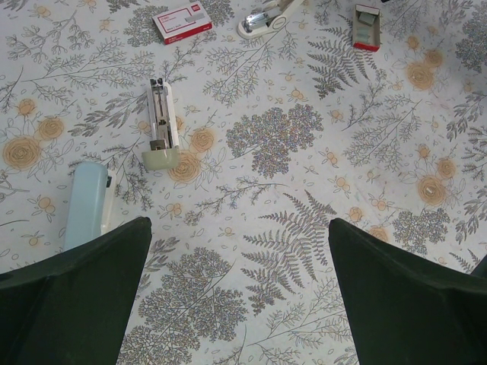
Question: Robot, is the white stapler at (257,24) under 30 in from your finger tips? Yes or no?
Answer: Yes

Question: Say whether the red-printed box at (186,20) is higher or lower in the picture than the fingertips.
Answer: Higher

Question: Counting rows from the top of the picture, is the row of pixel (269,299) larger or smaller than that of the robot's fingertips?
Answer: Larger

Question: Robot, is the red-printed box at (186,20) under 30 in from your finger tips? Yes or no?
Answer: Yes

